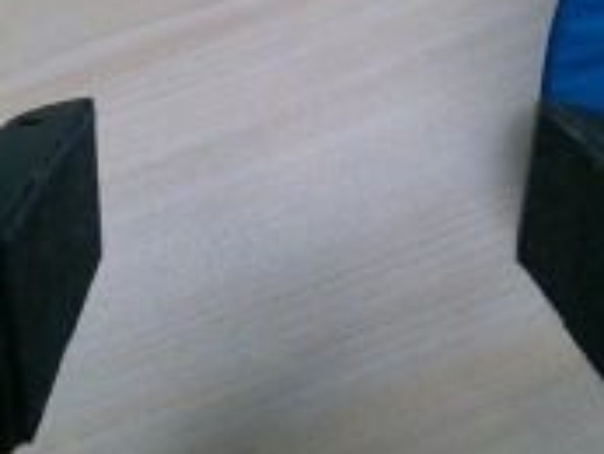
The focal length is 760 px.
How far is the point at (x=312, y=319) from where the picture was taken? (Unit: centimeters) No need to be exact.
14

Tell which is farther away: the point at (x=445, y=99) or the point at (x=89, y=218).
point at (x=445, y=99)

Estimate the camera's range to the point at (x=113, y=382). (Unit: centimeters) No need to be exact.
14

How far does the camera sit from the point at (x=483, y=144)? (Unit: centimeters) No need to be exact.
16

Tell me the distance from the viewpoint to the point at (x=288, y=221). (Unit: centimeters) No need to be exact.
15

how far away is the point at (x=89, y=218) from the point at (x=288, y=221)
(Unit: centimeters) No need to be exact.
6

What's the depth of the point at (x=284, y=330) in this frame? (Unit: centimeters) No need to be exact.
14

